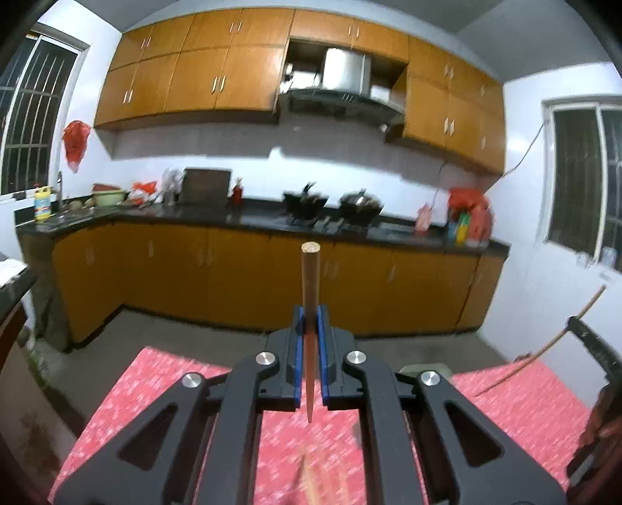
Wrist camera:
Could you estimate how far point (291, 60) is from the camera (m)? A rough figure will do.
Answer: Maybe 1.48 m.
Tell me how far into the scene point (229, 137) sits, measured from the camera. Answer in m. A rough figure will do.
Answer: Around 1.69 m.
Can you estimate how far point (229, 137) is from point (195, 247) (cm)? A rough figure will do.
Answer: Close to 97 cm.
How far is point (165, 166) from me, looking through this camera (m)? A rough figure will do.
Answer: Its depth is about 1.69 m.
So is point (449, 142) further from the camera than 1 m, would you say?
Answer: yes
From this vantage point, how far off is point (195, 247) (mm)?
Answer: About 1333 mm.
